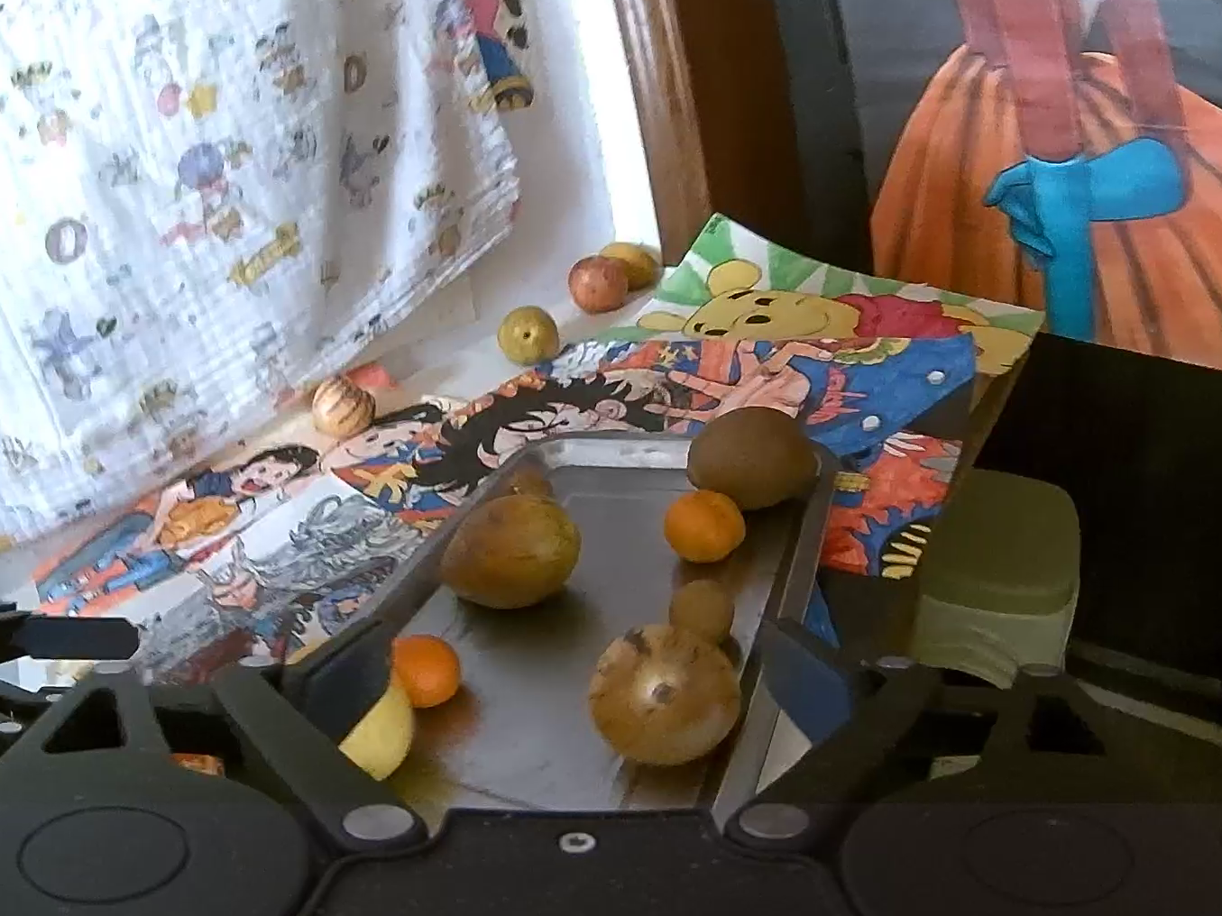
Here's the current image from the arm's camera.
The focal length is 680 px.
The width across the kiwi at (752, 456) works out to 63 mm.
Between the kiwi at (752, 456) and the green stool at (998, 570), the object deeper in the scene is the green stool.
